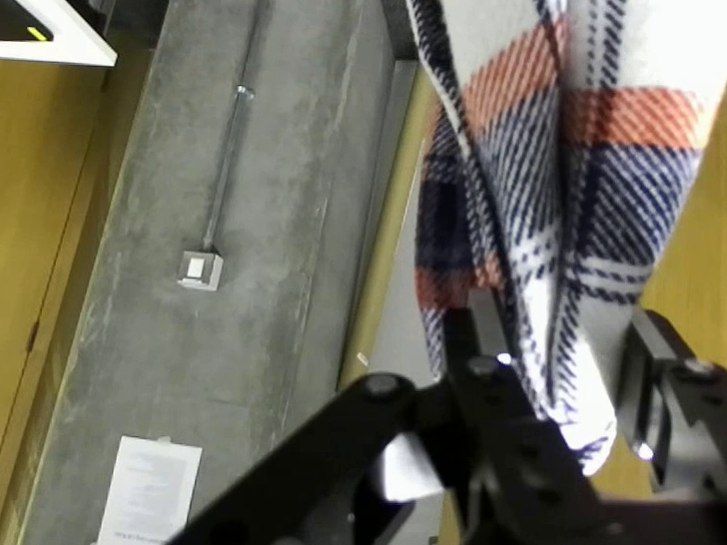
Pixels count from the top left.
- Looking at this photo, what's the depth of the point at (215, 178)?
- Around 1.88 m.
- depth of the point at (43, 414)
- Around 2.30 m.
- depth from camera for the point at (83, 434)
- Around 1.77 m.
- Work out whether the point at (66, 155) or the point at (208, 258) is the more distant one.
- The point at (66, 155).
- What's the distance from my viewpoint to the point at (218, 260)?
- Around 1.80 m.
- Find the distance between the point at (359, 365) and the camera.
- Around 2.15 m.
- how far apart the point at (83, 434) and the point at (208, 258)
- Around 0.53 m.
